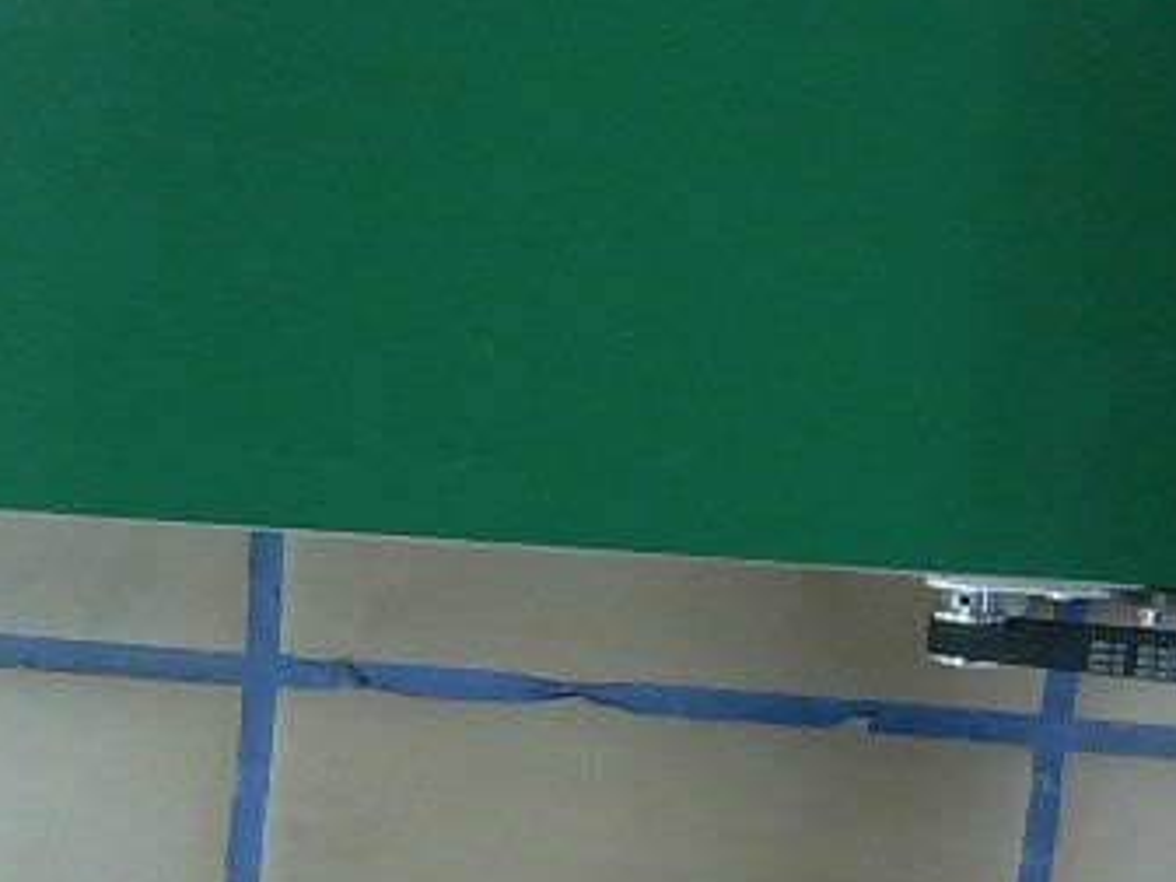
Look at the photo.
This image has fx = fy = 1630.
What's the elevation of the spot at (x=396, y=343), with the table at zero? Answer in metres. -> 0.070 m
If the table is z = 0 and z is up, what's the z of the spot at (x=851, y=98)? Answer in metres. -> 0.070 m
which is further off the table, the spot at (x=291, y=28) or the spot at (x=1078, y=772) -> The spot at (x=291, y=28)
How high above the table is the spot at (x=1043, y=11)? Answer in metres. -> 0.071 m
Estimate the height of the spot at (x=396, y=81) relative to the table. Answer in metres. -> 0.069 m
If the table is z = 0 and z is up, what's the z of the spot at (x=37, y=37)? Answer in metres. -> 0.069 m
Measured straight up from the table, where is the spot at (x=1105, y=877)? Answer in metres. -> 0.000 m
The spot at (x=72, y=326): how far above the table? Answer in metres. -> 0.070 m
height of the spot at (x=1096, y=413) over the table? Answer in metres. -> 0.071 m
